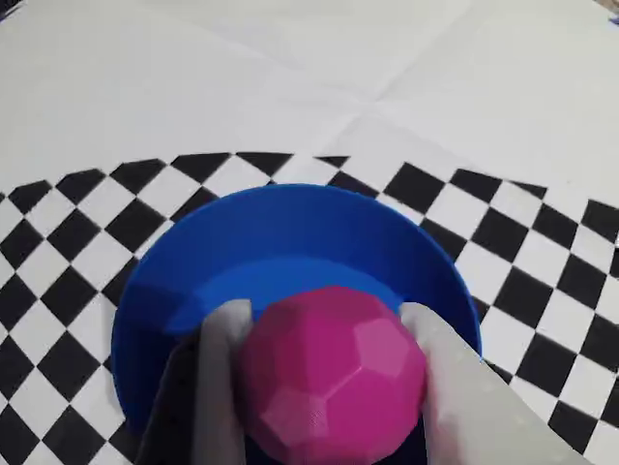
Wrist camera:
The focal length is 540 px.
Judging by depth only, is the pink ball seen at column 334, row 372 nearer to the viewer than the box seen at column 291, row 228? -> Yes
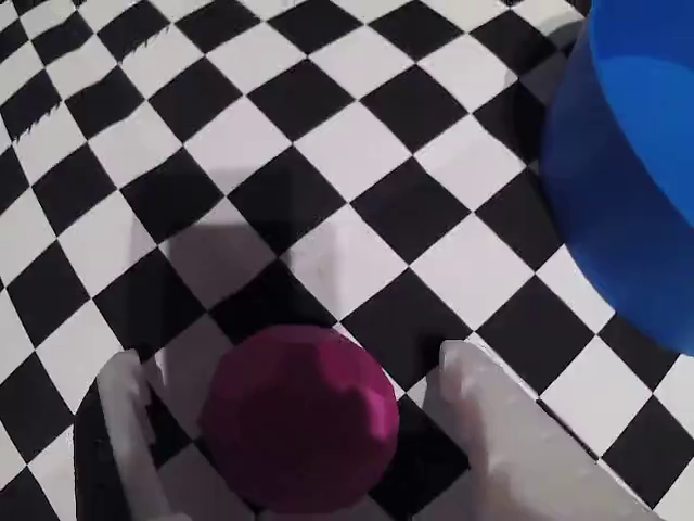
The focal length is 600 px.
Judging by depth only, is point column 392, row 185 nearer to the viewer than the box seen at column 629, row 163? -> No
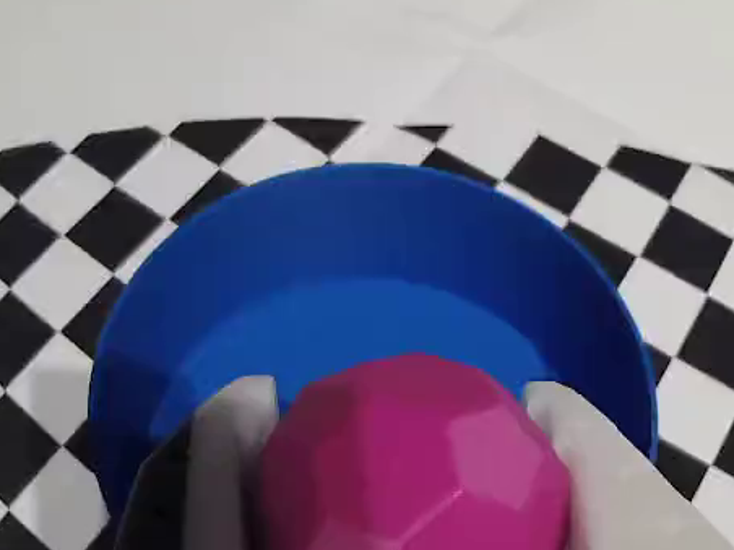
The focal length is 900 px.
Judging by depth only, is the round box seen at column 374, row 242 nearer to the viewer than the pink ball seen at column 416, row 500? -> No
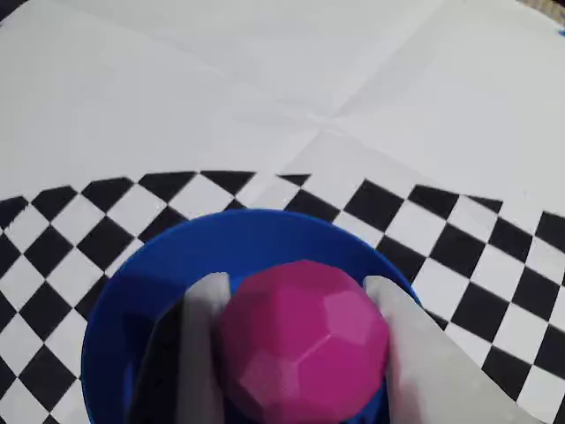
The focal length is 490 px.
Judging by depth only, is the matte magenta-pink faceted ball seen at column 305, row 340 nearer to the viewer than point column 130, row 268? -> Yes
